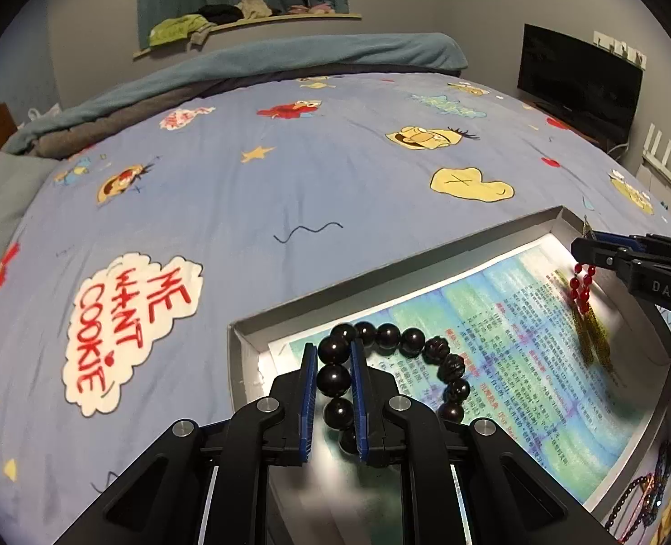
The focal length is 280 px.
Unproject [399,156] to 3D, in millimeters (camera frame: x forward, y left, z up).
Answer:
(320, -79, 145)

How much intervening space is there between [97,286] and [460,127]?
55.7cm

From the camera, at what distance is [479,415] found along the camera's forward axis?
125mm

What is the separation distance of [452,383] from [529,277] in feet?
0.386

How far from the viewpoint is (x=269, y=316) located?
145mm

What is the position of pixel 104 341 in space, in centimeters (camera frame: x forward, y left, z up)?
(16.0, 18.4, -5.3)

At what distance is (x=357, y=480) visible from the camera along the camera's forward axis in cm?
10.9

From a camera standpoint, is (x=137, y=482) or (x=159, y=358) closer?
(x=137, y=482)

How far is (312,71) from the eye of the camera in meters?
0.744

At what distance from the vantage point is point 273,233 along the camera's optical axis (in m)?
0.232

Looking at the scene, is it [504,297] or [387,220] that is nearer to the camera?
[504,297]

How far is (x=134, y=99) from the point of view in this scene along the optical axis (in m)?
0.574

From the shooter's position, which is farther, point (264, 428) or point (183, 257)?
point (183, 257)

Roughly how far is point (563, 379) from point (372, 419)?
15.7cm

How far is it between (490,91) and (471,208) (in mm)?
777

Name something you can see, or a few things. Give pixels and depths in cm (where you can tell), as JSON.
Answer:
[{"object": "printed blue-green paper", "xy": [516, 346], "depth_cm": 15.0}, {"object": "black round-bead bracelet", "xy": [426, 346]}, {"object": "shallow grey cardboard tray", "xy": [426, 273], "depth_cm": 17.3}, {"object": "dark flat television", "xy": [580, 81]}]

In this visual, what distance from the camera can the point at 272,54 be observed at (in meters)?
0.692

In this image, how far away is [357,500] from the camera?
0.101 m
